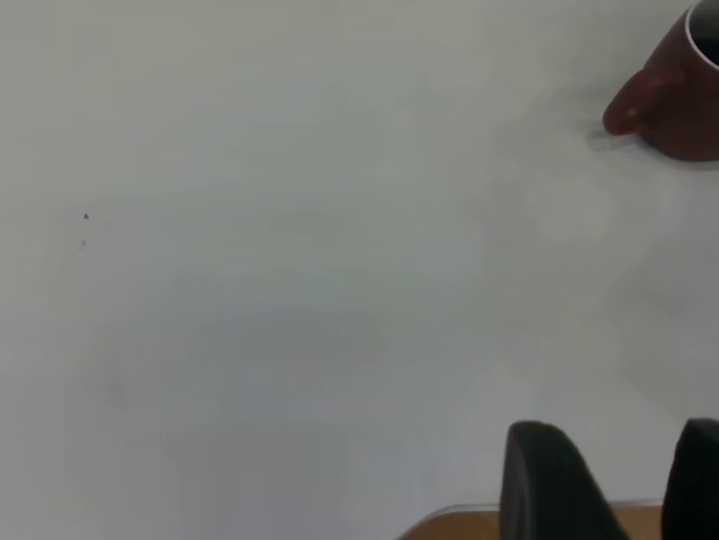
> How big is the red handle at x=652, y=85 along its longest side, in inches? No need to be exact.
2 in.
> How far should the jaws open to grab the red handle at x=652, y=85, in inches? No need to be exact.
1 in.
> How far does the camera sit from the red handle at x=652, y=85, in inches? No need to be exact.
20 in.
